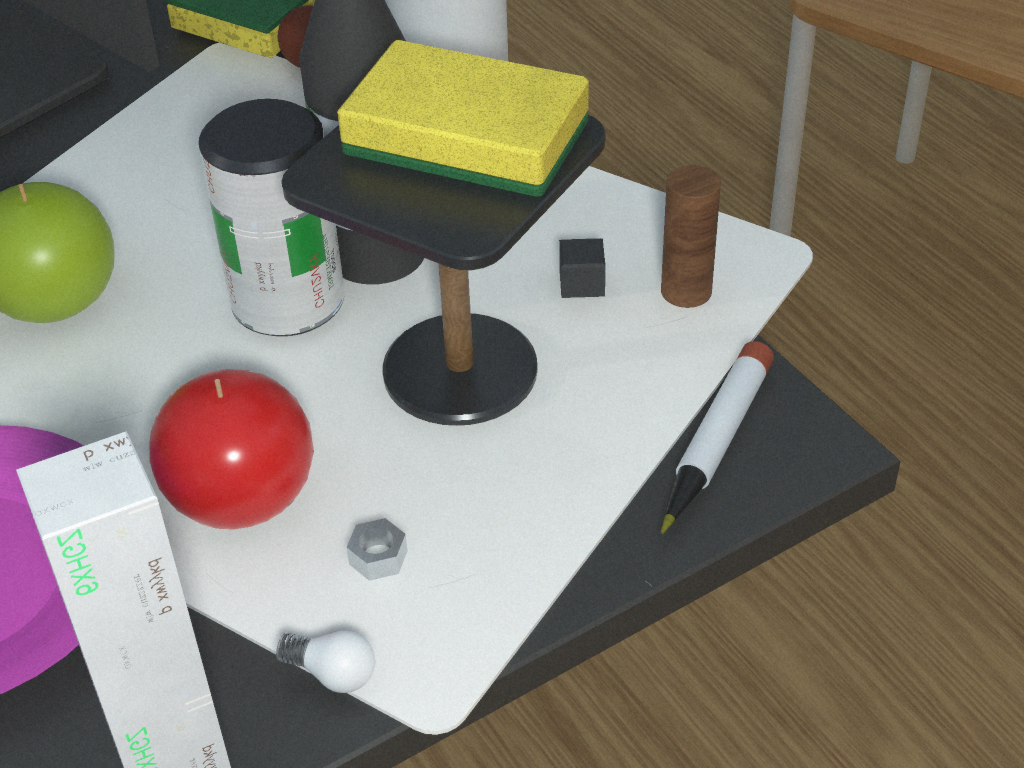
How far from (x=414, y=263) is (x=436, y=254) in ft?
0.713

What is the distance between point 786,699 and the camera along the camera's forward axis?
1.681 metres

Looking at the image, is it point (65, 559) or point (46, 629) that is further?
point (46, 629)

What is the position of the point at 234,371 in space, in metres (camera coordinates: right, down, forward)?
(-0.137, -0.006, 0.789)

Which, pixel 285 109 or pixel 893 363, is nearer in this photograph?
pixel 285 109

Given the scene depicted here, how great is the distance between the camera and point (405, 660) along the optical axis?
0.746 meters

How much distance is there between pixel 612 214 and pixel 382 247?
15.1 centimetres

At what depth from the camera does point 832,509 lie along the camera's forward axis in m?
0.824

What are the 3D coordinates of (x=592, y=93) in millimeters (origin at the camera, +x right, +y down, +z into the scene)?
(126, -454, 2491)

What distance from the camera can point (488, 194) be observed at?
2.478 ft

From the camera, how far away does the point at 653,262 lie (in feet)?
3.106

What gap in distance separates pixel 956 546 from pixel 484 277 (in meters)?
1.056

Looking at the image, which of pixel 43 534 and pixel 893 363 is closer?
pixel 43 534

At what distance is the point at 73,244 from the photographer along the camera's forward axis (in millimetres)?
878

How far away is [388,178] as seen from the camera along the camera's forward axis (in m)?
0.766

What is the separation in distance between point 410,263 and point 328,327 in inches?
2.57

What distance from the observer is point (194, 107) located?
1.074m
